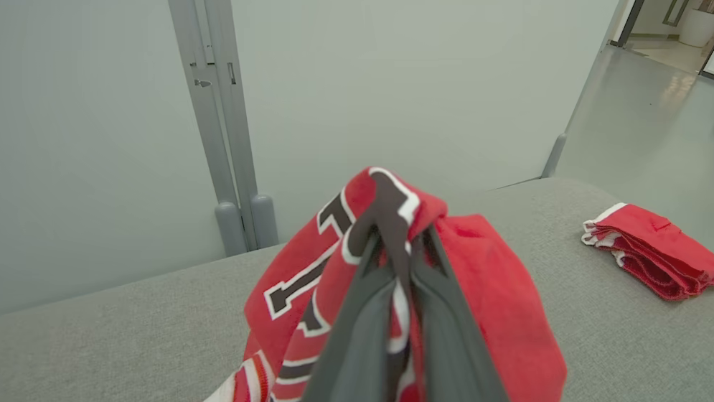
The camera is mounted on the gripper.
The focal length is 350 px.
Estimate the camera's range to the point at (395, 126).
About 77.3 centimetres.
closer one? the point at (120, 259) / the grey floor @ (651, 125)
The point at (120, 259) is closer to the camera.
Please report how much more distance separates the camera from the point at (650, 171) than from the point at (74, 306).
My estimate is 121.0 centimetres.
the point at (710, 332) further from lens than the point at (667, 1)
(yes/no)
no
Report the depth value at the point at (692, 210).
Maybe 131.3 centimetres.
